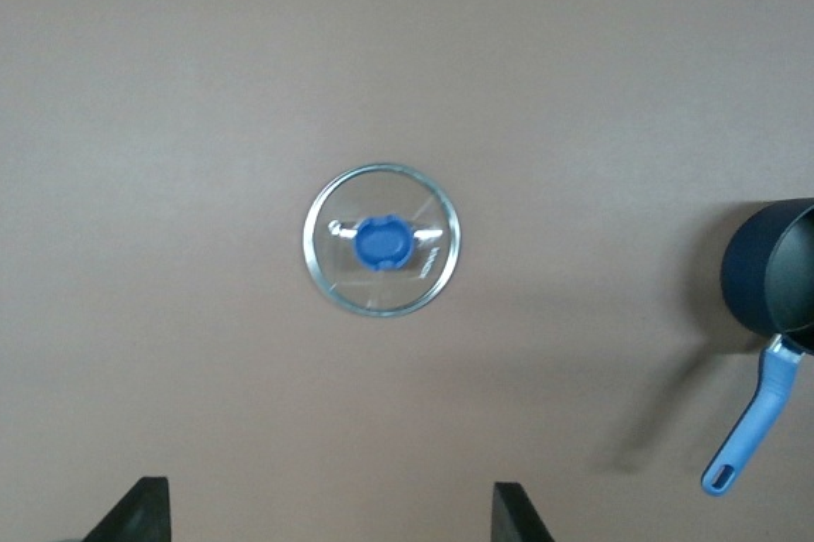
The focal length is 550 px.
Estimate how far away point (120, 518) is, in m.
0.12
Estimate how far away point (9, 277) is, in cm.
63.0
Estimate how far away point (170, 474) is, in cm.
66.7
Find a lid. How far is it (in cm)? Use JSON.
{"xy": [382, 226], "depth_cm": 56.3}
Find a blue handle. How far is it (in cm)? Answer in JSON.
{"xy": [780, 357], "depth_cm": 55.7}
